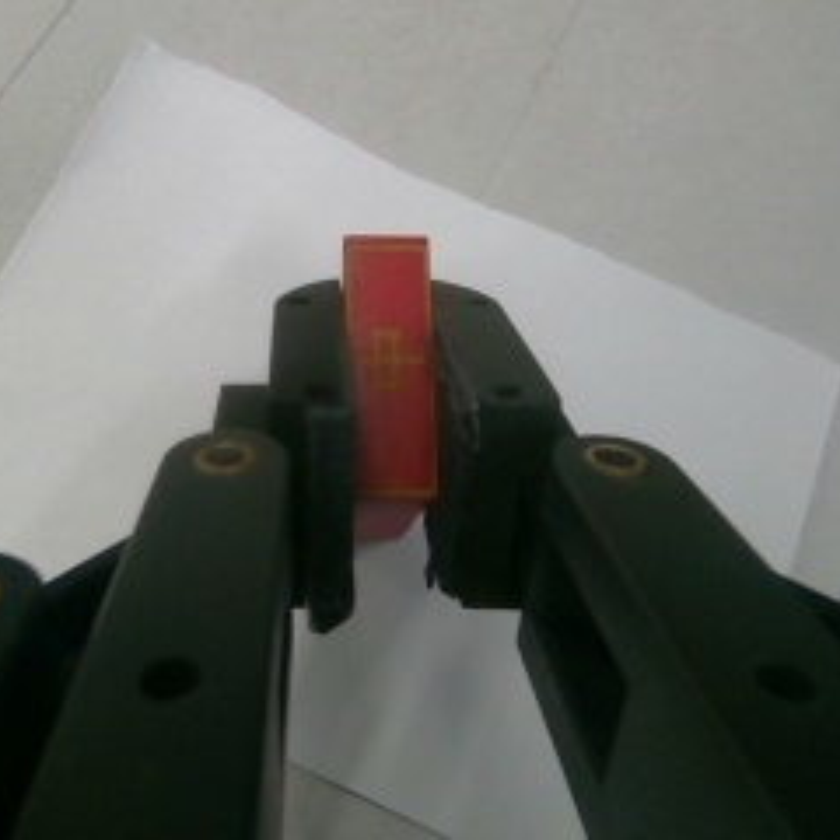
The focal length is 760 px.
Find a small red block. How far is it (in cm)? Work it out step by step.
Position in the image: (390, 372)
Edges: (385, 234), (394, 497)
Apparent size = √((394 - 385)² + (497 - 234)²) = 263 px
Real size ≈ 3.7 cm
Depth = focal length × real size / apparent size = 760 × 3.7 / 263 = 10.7 cm
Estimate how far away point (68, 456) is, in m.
0.127
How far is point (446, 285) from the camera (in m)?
0.115
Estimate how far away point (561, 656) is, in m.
0.080
